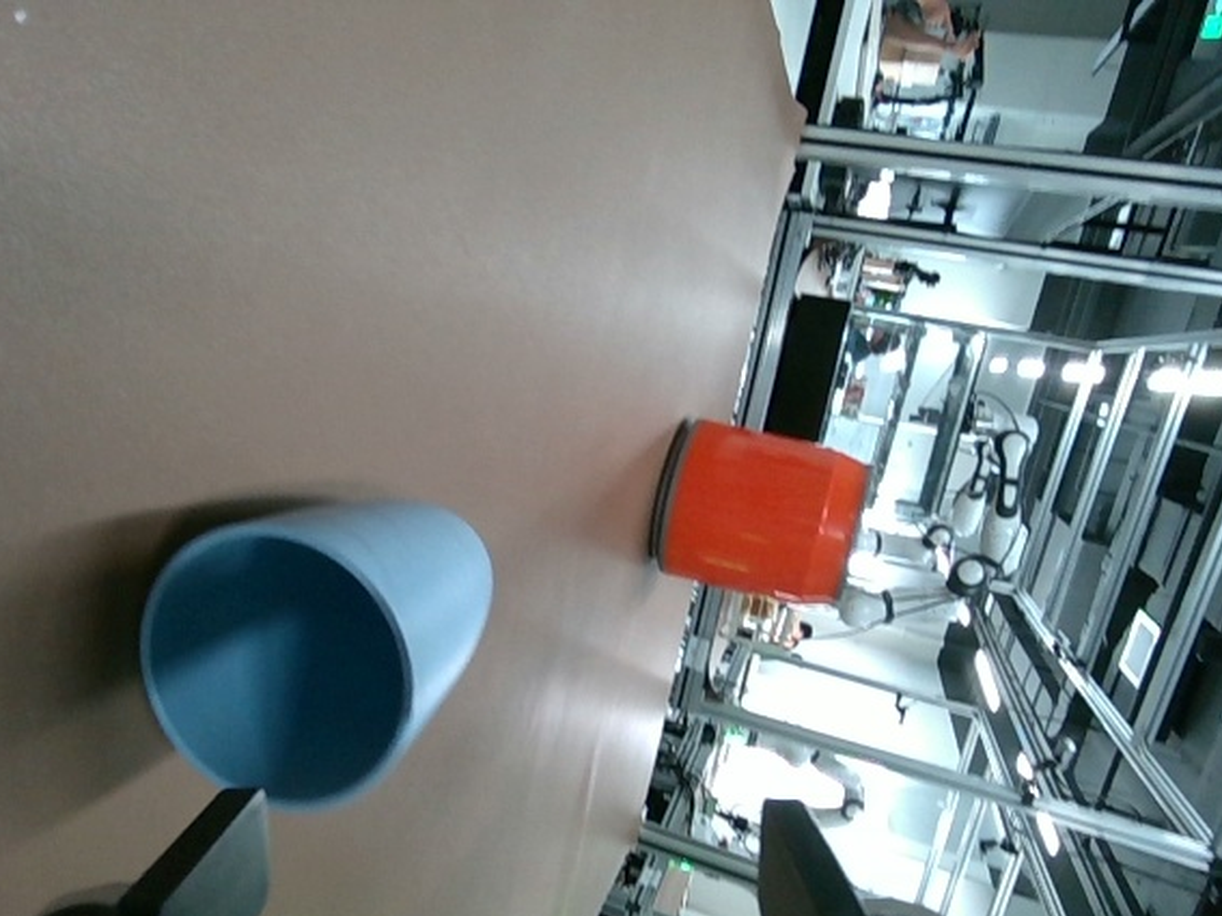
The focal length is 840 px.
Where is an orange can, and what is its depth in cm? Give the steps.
Location: (759, 511)
Edge pixels: (740, 589), (774, 435)
Span in pixels = sqrt((774 - 740)^2 + (589 - 435)^2) = 158 px
Actual span: about 16.6 cm
Depth = focal length * actual span / span in pixels = 840 * 16.6 / 158 = 88.3 cm
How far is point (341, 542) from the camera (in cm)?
21.3
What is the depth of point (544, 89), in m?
0.383
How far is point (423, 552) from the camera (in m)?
0.247
